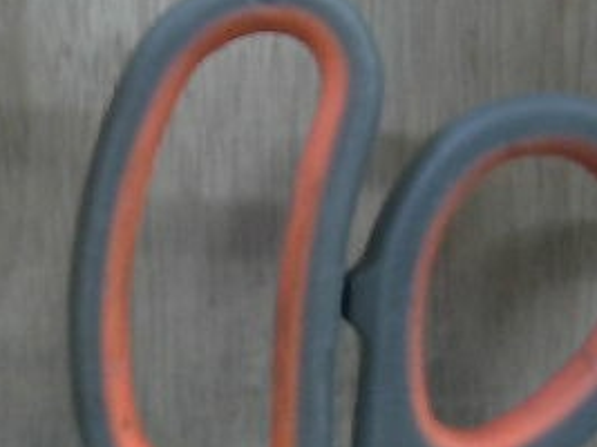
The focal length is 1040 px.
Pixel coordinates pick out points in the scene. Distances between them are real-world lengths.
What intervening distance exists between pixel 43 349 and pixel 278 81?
0.188 feet

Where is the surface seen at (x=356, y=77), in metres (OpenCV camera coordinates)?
(0.007, -0.019, 0.137)

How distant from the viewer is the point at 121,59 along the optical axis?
16.5 cm

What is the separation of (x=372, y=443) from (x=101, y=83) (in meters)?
0.072

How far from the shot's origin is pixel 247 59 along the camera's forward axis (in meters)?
0.167

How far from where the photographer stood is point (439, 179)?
135 millimetres

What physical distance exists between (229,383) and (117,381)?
3.3cm

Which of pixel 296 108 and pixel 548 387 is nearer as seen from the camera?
pixel 548 387

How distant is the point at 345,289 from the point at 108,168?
36 millimetres

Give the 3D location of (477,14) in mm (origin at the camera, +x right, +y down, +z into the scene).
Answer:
(29, -34, 172)

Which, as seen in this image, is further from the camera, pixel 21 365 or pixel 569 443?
pixel 21 365

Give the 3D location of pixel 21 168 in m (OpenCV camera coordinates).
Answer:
(-0.044, -0.009, 0.163)

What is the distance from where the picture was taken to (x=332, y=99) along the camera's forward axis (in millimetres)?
137

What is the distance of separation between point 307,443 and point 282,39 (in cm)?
6.7

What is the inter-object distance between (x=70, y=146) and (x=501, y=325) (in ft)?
0.252

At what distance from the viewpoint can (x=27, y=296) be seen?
164 mm

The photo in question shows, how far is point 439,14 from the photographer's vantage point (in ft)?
0.562

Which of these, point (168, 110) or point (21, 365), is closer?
point (168, 110)

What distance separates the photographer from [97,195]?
0.140 meters

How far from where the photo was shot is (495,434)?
0.137 meters

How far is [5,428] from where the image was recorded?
0.539 ft
